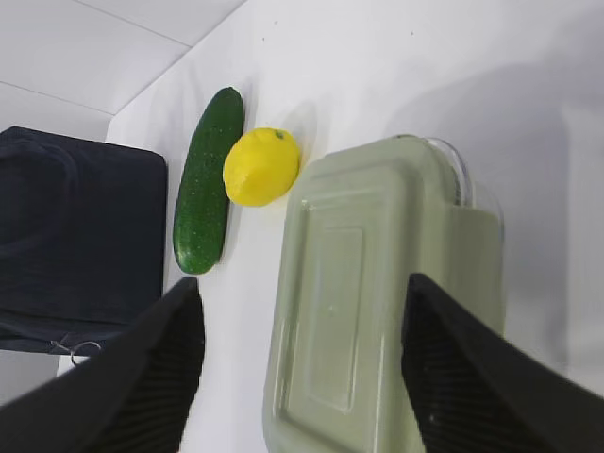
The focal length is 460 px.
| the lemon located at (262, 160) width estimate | 5.3 cm. |
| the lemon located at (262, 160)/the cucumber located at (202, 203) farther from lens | The cucumber. |
